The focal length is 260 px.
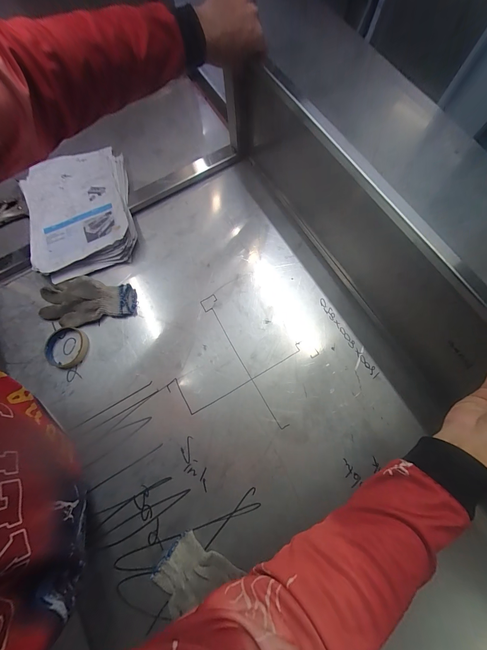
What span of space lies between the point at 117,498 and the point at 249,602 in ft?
1.143

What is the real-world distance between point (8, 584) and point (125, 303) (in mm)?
445

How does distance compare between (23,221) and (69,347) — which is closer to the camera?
(69,347)

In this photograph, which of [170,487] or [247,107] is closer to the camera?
[170,487]

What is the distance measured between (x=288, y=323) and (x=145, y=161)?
580 mm

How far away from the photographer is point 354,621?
19.6 centimetres

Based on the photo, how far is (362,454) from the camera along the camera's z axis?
18.35 inches

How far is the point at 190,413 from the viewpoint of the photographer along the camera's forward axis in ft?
1.646

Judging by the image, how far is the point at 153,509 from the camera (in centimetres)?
46.0

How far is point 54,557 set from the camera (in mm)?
211

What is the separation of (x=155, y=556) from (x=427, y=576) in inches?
16.60

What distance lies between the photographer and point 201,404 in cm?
50.6

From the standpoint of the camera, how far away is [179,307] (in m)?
0.565

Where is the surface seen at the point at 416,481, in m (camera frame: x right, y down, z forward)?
(0.169, 0.153, 0.250)

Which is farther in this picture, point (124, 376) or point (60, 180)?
point (60, 180)

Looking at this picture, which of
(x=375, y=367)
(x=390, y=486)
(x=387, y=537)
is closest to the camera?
(x=387, y=537)

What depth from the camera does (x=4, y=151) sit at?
0.854 feet

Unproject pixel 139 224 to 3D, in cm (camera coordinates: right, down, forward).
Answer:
(-25.6, -24.8, 63.0)

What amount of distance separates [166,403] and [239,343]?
189 mm

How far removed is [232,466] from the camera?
1.551 ft

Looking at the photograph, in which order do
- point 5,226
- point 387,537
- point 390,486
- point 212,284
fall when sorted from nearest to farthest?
point 387,537
point 390,486
point 212,284
point 5,226

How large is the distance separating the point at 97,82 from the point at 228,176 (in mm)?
387

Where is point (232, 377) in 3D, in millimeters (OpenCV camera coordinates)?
(-21, 107, 518)
